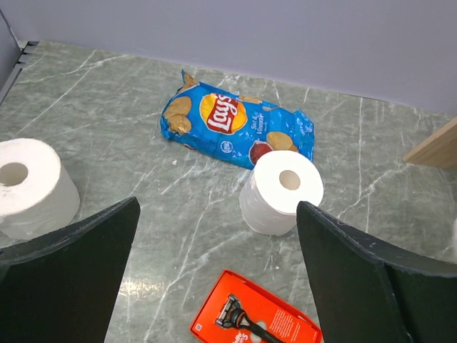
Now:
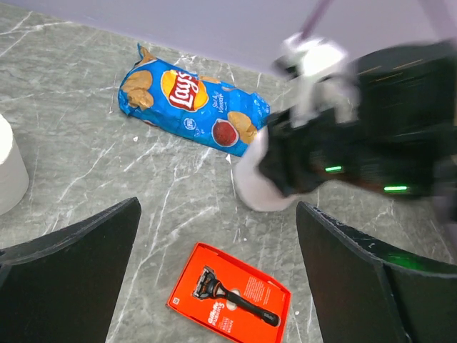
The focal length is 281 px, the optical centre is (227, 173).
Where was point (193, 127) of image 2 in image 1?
[230, 150]
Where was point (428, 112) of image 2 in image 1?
moved
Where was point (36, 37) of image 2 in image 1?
[96, 72]
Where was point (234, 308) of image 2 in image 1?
[258, 341]
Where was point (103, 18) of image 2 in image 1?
[153, 48]
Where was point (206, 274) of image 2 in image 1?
[231, 302]
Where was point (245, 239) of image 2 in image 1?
[277, 267]
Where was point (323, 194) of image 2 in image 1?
[374, 221]
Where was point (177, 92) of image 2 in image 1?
[215, 115]
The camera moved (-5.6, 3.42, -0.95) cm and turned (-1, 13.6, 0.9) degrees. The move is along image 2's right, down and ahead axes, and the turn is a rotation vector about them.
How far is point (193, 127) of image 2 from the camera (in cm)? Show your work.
Same point in image 1: (230, 150)
Lens distortion: small
Without the rotation = (230, 150) rotated by (1, -13.6, -0.9) degrees = (162, 145)
Disparity in x = 162 - 193 = -31 px
Pixels from centre = 162 - 227 = -65 px
Depth = (focal length × move right - pixels from centre × move ahead) / disparity = (281 × (-5.6) - (-65) × (-0.95)) / (-31) = (-1573.6 - 61.75) / (-31) = -1635.35 / (-31) = 52.8 cm
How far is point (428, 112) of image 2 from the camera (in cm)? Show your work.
Same point in image 1: it moved, so can't triangulate
Estimated depth ≈ 18.5 cm
